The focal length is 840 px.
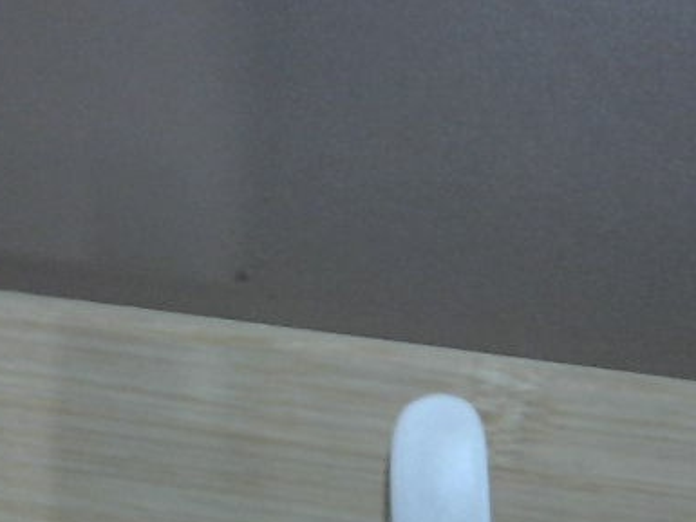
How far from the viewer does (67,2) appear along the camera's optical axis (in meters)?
0.184

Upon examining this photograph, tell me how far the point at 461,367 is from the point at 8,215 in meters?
0.102

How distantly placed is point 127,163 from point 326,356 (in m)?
0.062

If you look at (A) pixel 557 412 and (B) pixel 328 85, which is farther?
(B) pixel 328 85

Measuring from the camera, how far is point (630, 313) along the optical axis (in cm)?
16.5

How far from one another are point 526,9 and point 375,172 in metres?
0.045

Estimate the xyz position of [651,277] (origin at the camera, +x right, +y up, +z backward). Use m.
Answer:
(0.061, -0.003, -0.165)

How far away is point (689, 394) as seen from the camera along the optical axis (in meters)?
0.149

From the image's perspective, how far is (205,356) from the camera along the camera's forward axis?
160 millimetres

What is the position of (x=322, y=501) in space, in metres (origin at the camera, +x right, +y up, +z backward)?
(-0.005, -0.045, -0.156)

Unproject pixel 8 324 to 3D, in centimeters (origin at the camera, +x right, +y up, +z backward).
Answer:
(-6.5, -1.2, -16.6)

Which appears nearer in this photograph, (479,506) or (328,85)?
(479,506)

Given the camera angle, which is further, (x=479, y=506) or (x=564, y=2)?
(x=564, y=2)

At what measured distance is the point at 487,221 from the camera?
170 mm

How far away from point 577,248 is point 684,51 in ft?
0.147

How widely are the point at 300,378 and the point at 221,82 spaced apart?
0.065 metres

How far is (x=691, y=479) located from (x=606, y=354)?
3.0 cm

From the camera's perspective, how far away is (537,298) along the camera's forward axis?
16.8cm

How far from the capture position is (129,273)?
7.10 inches

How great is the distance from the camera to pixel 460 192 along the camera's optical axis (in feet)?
0.561

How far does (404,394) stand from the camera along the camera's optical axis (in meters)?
0.155
